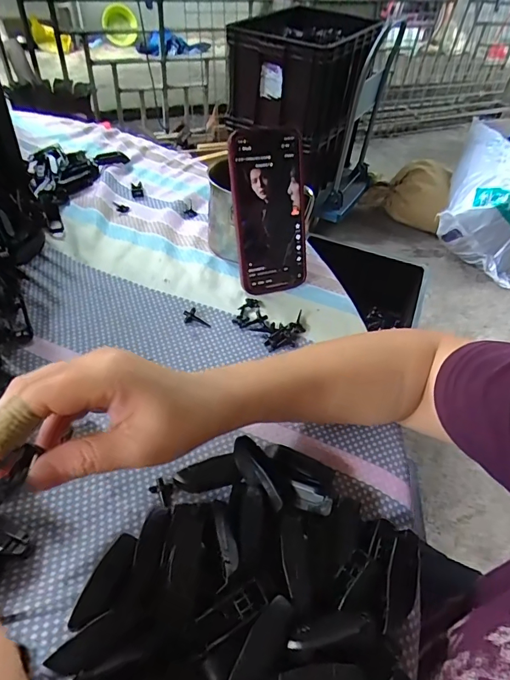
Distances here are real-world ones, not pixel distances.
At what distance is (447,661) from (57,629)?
0.763 ft

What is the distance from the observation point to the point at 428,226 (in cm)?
216.4

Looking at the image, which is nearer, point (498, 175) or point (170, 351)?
point (170, 351)

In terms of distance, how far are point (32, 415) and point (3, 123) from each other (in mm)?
472

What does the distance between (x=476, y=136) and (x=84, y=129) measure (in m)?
2.13

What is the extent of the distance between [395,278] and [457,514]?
0.73 m

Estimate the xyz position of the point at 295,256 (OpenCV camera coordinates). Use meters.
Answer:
(0.045, -0.092, 0.474)

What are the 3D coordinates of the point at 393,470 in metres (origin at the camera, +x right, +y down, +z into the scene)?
(0.109, 0.103, 0.340)

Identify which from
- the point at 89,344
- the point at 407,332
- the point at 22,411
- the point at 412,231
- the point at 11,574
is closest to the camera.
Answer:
the point at 22,411

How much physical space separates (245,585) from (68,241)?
16.79 inches

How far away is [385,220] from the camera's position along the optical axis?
2.25 metres

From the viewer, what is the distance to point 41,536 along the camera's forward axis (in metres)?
0.29

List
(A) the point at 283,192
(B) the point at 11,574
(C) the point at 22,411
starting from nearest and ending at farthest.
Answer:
(C) the point at 22,411
(B) the point at 11,574
(A) the point at 283,192

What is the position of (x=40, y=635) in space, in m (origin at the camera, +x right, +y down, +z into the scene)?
(-0.124, 0.170, 0.249)

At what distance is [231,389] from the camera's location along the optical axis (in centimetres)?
25.2

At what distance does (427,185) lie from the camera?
6.893 feet

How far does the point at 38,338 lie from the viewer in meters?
0.40

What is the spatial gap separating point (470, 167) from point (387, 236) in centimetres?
47.0

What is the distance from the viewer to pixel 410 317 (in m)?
1.52

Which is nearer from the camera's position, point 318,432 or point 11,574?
point 11,574

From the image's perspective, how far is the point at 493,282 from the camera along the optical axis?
6.393 feet

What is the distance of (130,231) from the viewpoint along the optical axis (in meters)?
0.54

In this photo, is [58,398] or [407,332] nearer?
[58,398]
